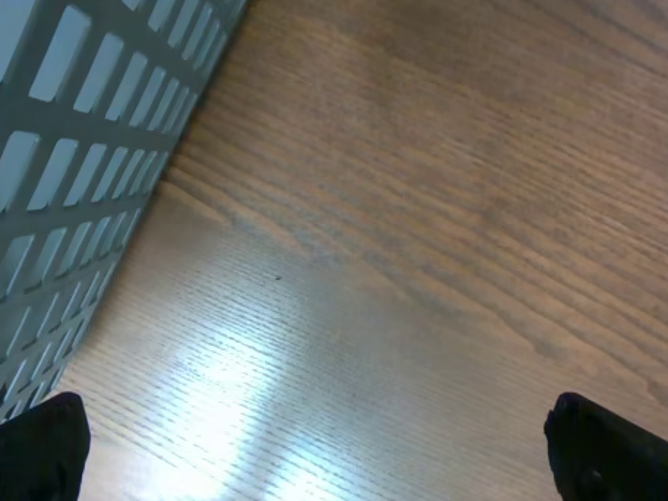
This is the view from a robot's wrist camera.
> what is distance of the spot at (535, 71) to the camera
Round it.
~31 centimetres
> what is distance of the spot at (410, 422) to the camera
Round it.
~33 centimetres
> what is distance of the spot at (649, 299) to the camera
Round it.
~32 centimetres
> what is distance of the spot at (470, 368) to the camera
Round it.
~33 centimetres
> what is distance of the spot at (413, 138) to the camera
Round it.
~31 centimetres
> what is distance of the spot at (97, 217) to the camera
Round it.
~22 centimetres
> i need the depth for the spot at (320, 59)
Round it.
~31 centimetres
